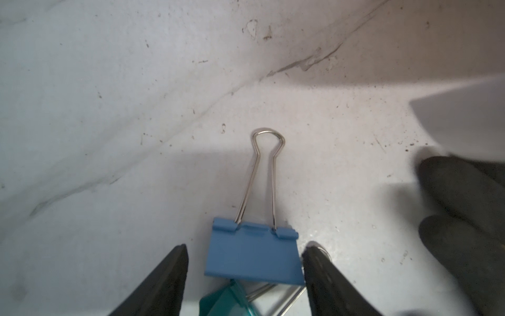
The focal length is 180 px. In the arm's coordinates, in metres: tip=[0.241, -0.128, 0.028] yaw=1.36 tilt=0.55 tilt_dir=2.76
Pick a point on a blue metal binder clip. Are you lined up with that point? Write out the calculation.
Blue metal binder clip: pixel (253, 251)
Going straight down, the gripper lands at: (249, 255)
Gap right in the picture ≈ 0.002 m
Gap up in the picture ≈ 0.002 m
Picture right, in the arm's axes = (cos(yaw), sin(yaw)) = (cos(1.36), sin(1.36)) = (0.209, 0.978)
Picture up, in the arm's axes = (-sin(yaw), cos(yaw)) = (-0.978, 0.209)
Move = gap right * picture right + gap up * picture up = 0.002 * (0.209, 0.978) + 0.002 * (-0.978, 0.209) = (-0.002, 0.002) m
Goal = tip + move = (0.241, -0.128) + (-0.002, 0.002) = (0.239, -0.126) m
Length of the move = sqrt((-0.002)^2 + 0.002^2) = 0.003 m
Lined up (within 0.02 m)? 0.003 < 0.02, so yes
